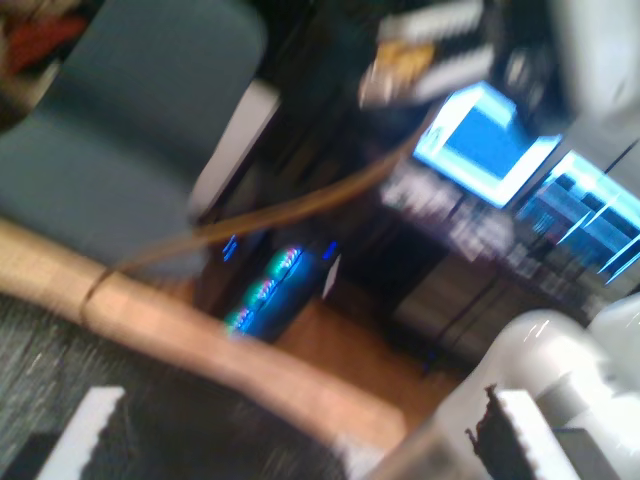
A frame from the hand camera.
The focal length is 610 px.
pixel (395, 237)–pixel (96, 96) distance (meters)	1.4
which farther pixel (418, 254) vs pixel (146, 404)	pixel (418, 254)
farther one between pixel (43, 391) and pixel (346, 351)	pixel (346, 351)
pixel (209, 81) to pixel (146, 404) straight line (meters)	1.1
